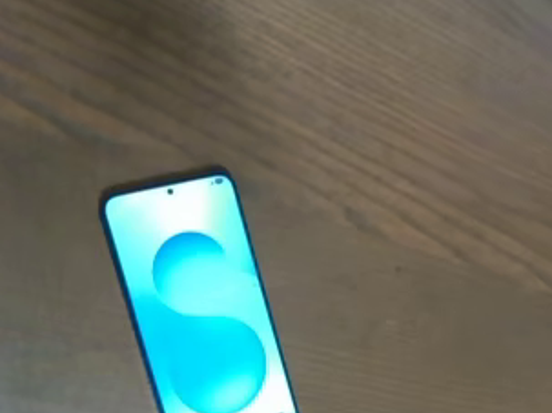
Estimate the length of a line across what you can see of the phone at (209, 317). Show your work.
Physical span: about 7.3 cm
Edge pixels: (136, 339), (266, 301)
Span in pixels = sqrt((266 - 136)^2 + (339 - 301)^2) = 135 px
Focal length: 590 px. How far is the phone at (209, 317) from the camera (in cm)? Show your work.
Distance from the camera = focal length * physical span / span in pixels = 590 * 7.3 / 135 = 31.9 cm
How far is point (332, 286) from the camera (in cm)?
36.6
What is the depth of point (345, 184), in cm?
37.5
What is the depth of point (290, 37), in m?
0.362
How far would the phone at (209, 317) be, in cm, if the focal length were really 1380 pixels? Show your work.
Distance from the camera = focal length * physical span / span in pixels = 1380 * 7.3 / 135 = 74.6 cm
